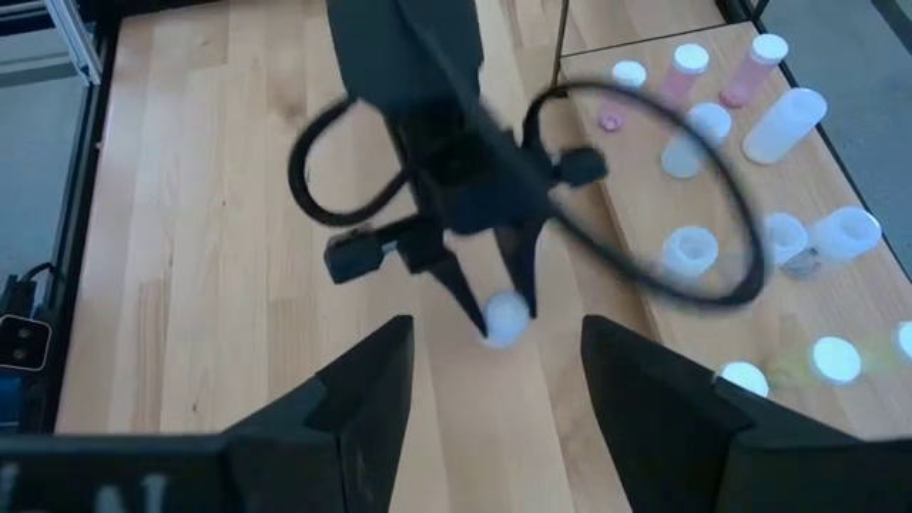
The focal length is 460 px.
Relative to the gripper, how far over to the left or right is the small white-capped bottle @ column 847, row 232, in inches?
right 10.0in
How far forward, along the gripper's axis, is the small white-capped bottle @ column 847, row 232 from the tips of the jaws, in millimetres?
196mm
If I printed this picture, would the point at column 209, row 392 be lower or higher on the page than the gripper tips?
lower
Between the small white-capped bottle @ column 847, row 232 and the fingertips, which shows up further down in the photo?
the fingertips
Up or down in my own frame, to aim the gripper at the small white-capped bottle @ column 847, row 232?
down
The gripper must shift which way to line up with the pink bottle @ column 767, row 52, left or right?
right
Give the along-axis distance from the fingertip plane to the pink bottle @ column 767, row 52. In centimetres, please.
30.4cm
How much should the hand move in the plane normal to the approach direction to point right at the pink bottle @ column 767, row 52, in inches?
right 9.5in; up 3.0in
